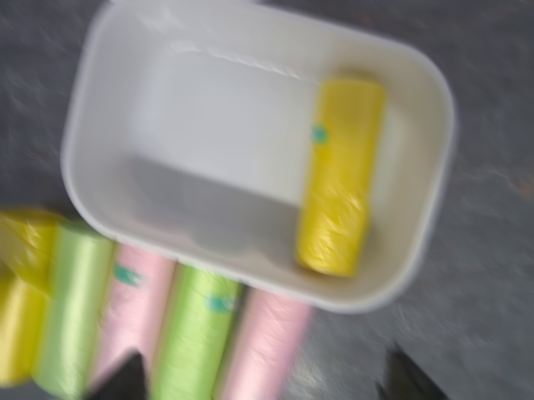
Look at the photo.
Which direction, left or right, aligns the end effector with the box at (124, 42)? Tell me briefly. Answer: Should be left.
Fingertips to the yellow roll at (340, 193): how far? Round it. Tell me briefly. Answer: Estimated at 0.14 m.
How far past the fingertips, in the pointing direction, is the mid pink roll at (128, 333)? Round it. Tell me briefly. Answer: Around 0.11 m to go.
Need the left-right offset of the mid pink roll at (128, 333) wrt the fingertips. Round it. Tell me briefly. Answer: Should be 0.10 m left.
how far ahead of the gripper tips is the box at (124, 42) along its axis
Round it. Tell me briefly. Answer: I'd say 0.19 m.
